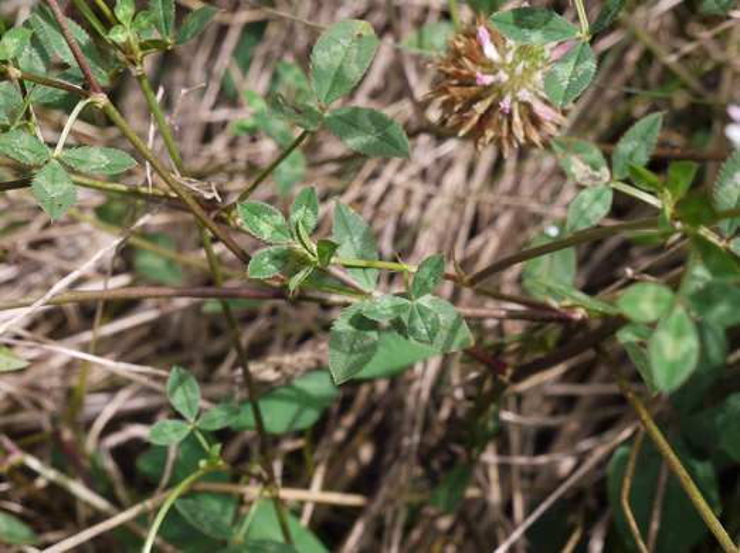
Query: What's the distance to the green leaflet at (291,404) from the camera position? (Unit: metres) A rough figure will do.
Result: 0.18 m
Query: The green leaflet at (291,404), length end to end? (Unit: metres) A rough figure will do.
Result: 0.02 m
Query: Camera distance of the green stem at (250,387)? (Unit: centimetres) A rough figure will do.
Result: 16 cm
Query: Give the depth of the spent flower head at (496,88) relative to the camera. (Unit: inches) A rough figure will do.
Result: 6 in
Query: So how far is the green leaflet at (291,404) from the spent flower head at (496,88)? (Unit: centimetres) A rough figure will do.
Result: 6 cm
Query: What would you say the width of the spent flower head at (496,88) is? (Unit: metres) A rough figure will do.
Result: 0.02 m
